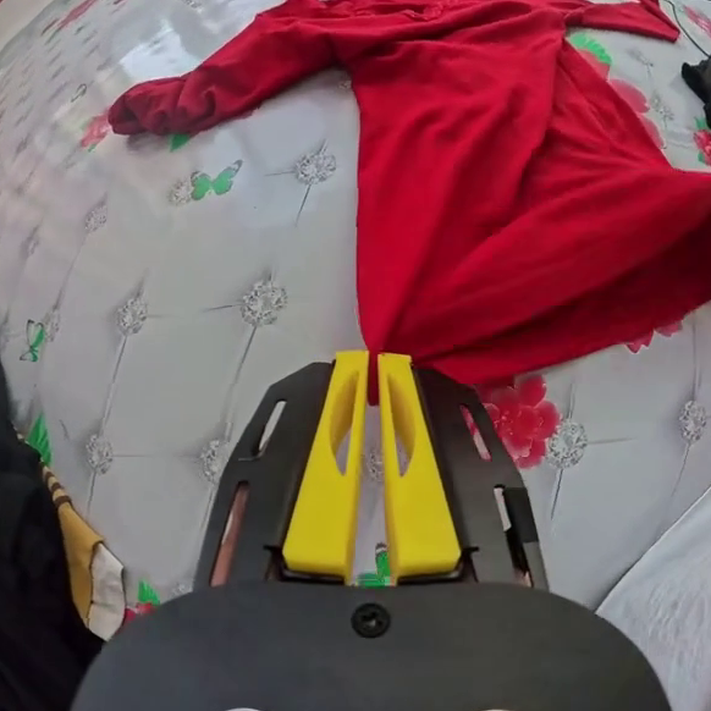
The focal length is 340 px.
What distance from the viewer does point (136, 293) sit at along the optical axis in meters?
0.309

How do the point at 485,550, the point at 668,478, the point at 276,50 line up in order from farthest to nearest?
the point at 276,50 → the point at 668,478 → the point at 485,550

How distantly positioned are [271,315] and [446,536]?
251 mm

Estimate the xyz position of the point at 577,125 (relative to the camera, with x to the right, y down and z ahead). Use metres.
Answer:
(0.240, -0.255, 0.277)

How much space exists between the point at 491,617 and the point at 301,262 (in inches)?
11.29

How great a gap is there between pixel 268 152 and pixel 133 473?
34.7 cm

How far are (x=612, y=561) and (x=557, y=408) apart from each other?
0.510ft

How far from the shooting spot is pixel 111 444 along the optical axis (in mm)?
285

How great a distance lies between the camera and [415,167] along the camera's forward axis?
280mm

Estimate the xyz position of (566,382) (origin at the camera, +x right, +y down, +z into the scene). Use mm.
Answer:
(175, 23, 252)

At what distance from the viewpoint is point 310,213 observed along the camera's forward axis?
300 mm

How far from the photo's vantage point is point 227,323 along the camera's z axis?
0.291 metres

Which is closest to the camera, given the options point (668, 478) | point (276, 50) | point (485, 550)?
point (485, 550)

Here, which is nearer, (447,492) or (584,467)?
(447,492)

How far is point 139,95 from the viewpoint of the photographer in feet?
1.008

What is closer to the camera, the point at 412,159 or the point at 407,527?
the point at 407,527

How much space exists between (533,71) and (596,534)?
493 millimetres

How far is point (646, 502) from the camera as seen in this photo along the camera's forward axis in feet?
0.722

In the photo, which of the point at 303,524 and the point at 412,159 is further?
the point at 412,159

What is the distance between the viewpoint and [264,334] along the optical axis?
0.935ft

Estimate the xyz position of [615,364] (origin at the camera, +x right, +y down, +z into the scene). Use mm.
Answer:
(227, 8, 247)

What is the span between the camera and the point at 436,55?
0.297m

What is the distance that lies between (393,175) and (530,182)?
5.17 inches
